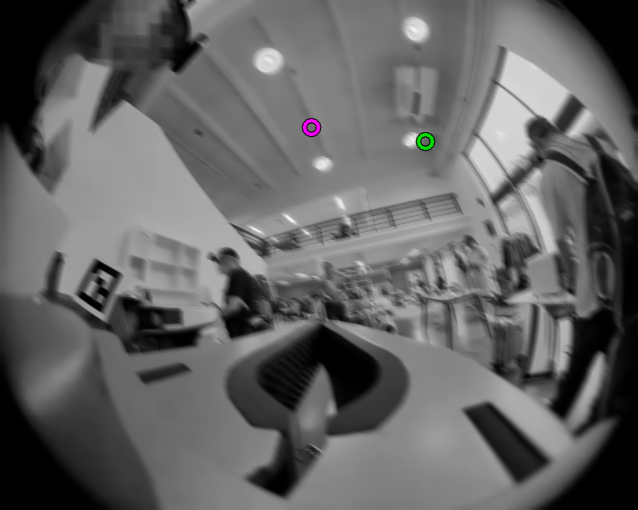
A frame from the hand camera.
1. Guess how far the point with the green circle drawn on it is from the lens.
About 4.45 meters from the camera.
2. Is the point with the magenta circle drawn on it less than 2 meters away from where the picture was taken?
no
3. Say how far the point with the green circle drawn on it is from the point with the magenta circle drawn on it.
Looks like 4.46 meters.
